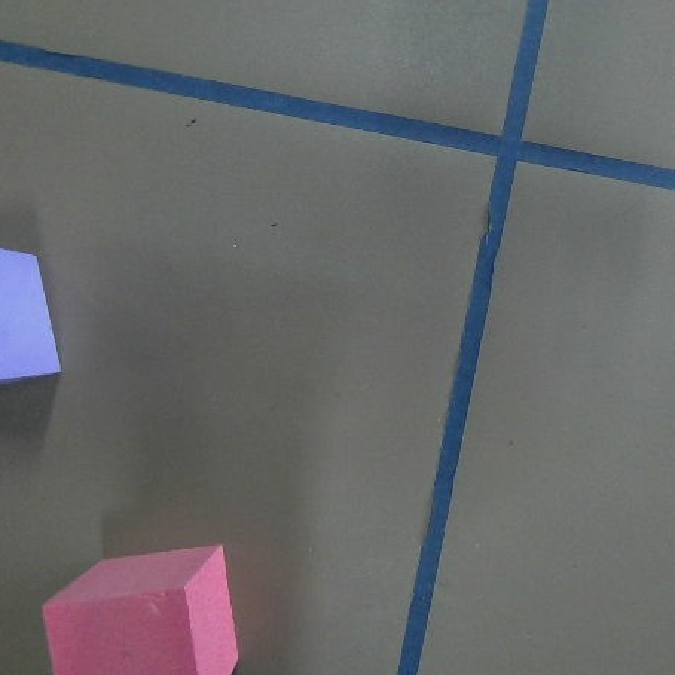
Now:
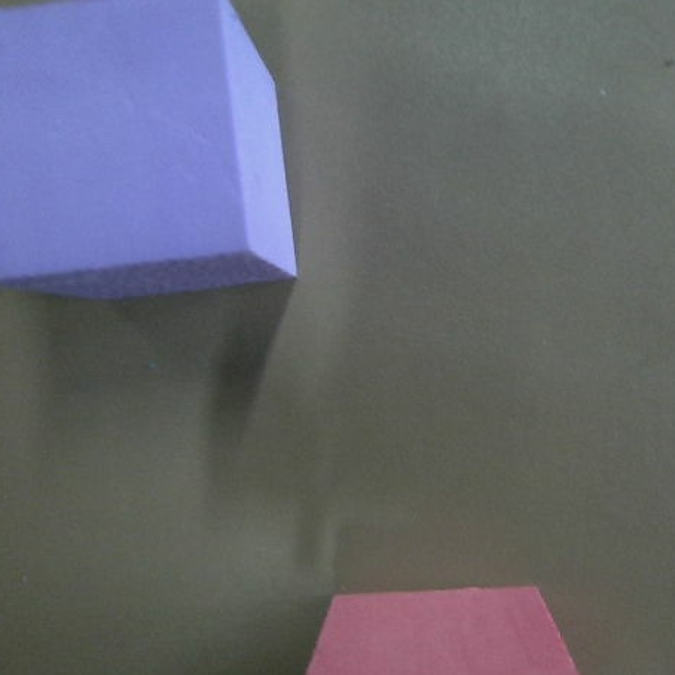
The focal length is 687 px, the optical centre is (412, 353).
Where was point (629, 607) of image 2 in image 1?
[279, 551]
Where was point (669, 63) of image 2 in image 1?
[275, 225]
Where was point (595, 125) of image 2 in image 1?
[233, 266]
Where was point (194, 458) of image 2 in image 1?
[9, 484]
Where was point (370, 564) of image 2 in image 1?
[121, 539]
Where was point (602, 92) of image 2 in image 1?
[235, 246]
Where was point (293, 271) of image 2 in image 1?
[56, 369]
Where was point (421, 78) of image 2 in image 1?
[126, 245]
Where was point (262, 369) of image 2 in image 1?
[45, 427]
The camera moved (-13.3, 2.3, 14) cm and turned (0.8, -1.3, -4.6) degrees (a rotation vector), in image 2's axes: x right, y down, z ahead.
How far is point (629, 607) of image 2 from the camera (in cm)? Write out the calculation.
In image 1: (279, 551)
Lens distortion: small
Corrected for the turn = (279, 551) rotated by (-0.8, 1.3, 4.6) degrees = (279, 550)
Shift in x = 279 - 629 = -350 px
Pixels from centre = 279 - 412 = -133 px
Depth = (focal length · move right - pixels from centre · move ahead) / shift = (687 · (-13.3) - (-133) · 14) / (-350) = (-9137.1 - (-1862)) / (-350) = -7275.1 / (-350) = 20.8 cm
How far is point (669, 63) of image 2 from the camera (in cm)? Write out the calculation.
In image 1: (275, 225)
Lens distortion: small
Corrected for the turn = (275, 225) rotated by (-0.8, 1.3, 4.6) degrees = (302, 226)
Shift in x = 302 - 669 = -367 px
Pixels from centre = 302 - 412 = -110 px
Depth = (focal length · move right - pixels from centre · move ahead) / shift = (687 · (-13.3) - (-110) · 14) / (-367) = (-9137.1 - (-1540)) / (-367) = -7597.1 / (-367) = 20.7 cm
